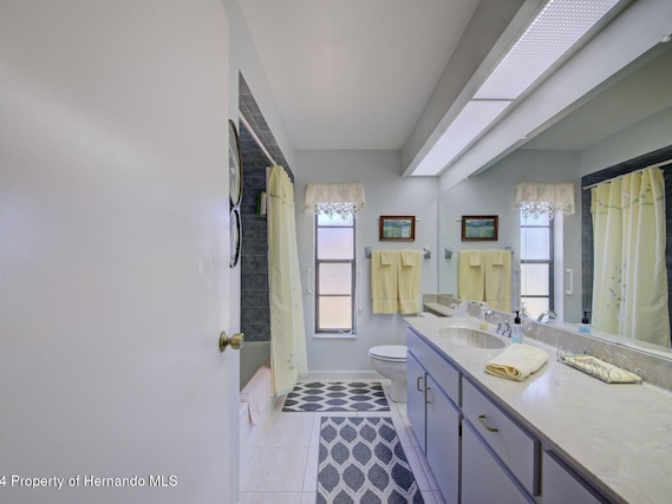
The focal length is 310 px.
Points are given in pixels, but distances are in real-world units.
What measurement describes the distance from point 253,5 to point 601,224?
1.90 m

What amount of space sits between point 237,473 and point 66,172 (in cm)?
158

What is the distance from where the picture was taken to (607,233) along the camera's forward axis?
1.33 meters

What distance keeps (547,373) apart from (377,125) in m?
2.22

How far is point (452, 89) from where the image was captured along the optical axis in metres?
1.73

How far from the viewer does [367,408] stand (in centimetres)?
253

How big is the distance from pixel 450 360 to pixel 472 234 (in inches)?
60.9

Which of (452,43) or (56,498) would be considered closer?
(56,498)

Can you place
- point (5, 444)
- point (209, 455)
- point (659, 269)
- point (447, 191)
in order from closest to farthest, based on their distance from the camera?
point (5, 444)
point (209, 455)
point (659, 269)
point (447, 191)

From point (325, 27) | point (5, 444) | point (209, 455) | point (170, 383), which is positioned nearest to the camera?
point (5, 444)

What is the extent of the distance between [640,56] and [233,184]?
1.68m

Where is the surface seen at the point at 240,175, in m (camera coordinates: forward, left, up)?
(1.57, 0.48, 0.39)

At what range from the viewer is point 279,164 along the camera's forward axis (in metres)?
2.79

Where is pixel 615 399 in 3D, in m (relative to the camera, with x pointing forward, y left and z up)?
(0.94, -0.87, -0.46)

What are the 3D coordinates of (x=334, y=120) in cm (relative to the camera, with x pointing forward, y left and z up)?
(259, 0, 111)

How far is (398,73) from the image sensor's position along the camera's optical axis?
1939mm

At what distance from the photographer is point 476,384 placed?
1.14 meters

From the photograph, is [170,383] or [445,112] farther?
[445,112]

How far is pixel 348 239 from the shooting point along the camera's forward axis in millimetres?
3305

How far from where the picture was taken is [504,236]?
2231 mm

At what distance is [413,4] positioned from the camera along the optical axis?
1.42 m

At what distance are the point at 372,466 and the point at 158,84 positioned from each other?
2088 millimetres

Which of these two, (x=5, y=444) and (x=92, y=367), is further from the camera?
(x=92, y=367)
